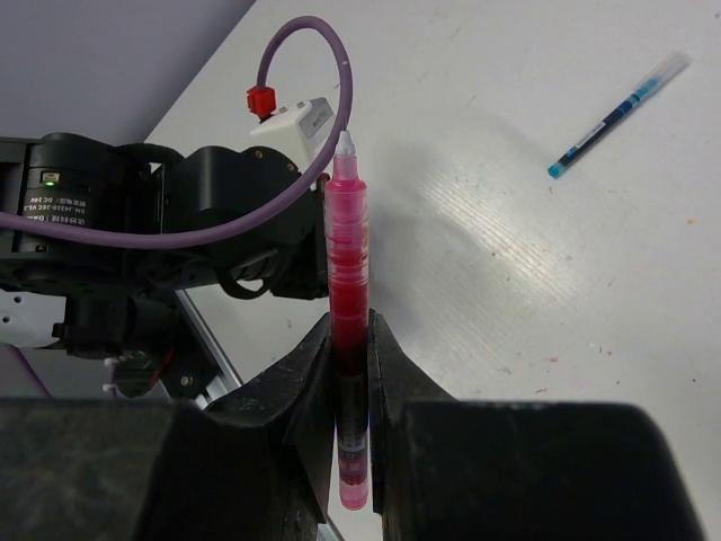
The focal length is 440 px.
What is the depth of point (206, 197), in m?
0.210
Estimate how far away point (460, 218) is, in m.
0.422
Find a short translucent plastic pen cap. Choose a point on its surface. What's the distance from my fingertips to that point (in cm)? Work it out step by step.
Where the fingertips would meet: pixel (353, 323), depth ≈ 14.9 cm
Short translucent plastic pen cap: pixel (677, 61), depth ≈ 37.1 cm
Forward = object depth - fingertip depth = 37.1 - 14.9 = 22.2 cm
Right of the fingertips ≈ 26.8 cm
Down from the fingertips ≈ -19.4 cm
Total distance = √(forward² + right² + down²) = √(22.2² + 26.8² + (-19.4)²) = 39.8 cm
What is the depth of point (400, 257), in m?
0.440
